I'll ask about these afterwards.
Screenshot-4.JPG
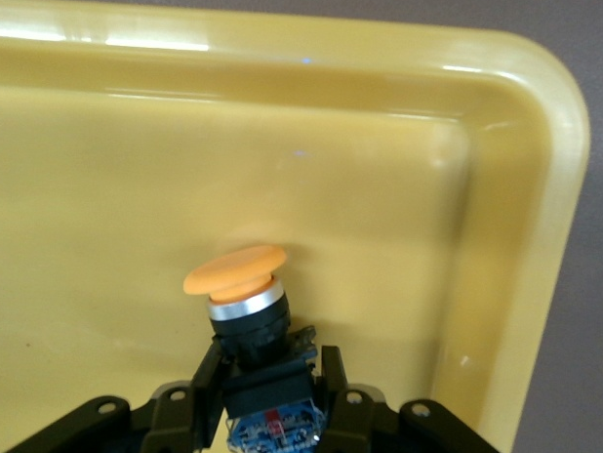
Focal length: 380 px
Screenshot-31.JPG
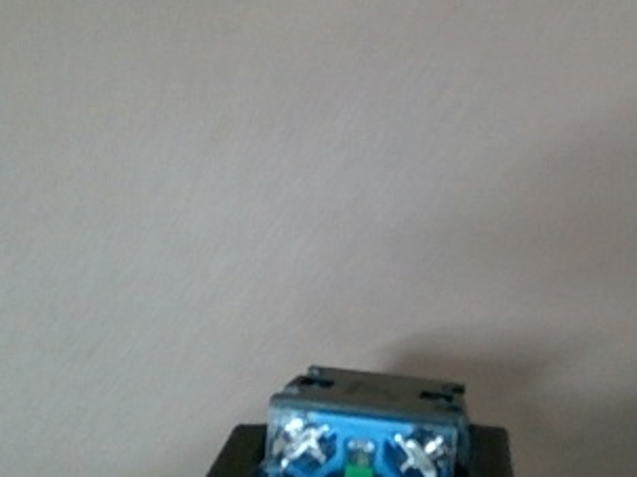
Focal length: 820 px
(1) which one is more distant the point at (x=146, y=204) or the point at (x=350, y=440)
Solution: point at (x=146, y=204)
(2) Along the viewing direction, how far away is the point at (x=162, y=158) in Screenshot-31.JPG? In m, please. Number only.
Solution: 0.208
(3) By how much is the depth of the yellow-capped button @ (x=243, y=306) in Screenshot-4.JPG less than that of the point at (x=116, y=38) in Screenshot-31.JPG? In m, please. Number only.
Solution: 0.079
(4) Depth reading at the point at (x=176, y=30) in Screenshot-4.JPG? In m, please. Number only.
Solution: 0.115
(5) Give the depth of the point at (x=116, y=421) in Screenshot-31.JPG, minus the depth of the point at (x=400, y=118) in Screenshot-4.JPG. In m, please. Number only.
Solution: 0.072
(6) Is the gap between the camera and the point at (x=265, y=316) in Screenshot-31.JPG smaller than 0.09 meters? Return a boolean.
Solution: False
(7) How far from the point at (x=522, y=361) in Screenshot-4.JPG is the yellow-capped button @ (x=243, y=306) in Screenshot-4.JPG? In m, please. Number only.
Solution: 0.105
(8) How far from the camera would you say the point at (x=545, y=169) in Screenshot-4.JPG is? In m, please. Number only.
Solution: 0.122
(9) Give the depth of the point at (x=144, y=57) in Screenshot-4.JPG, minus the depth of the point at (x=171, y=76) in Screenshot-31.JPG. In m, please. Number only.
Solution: -0.088
